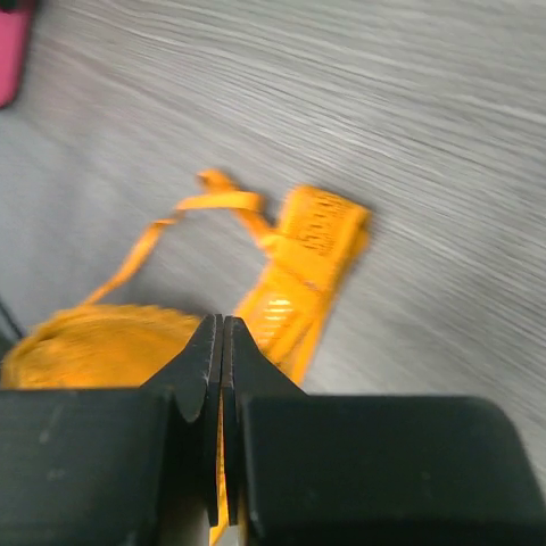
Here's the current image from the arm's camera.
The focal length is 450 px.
1. Find the left/right offset of the thin orange bra strap at <306, 257> relative to the tips of the gripper.
A) left: 3.6 cm
B) right: 3.6 cm
B
2. How far in front of the tool tip does the thin orange bra strap at <306, 257> sit along the tool axis, ignoring sideways offset?
A) 10.1 cm
B) 5.1 cm
B
